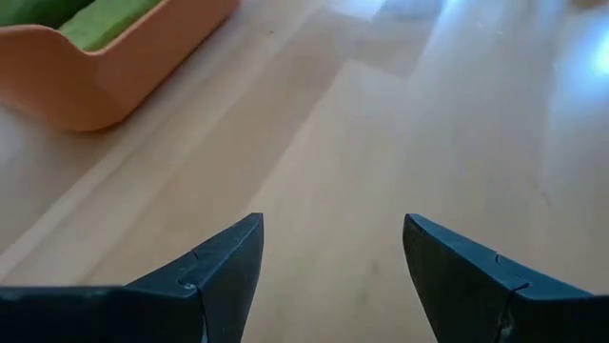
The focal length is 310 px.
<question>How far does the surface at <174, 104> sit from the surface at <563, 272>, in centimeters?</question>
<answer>Just about 24.0 cm.</answer>
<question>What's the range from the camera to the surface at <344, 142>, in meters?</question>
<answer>Estimated at 0.189 m.</answer>
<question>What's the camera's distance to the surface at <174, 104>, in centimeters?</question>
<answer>Estimated at 20.3 cm.</answer>
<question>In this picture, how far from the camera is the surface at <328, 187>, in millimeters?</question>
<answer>It's about 173 mm away.</answer>
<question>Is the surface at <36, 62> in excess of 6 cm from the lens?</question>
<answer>yes</answer>
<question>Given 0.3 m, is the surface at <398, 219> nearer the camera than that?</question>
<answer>yes</answer>
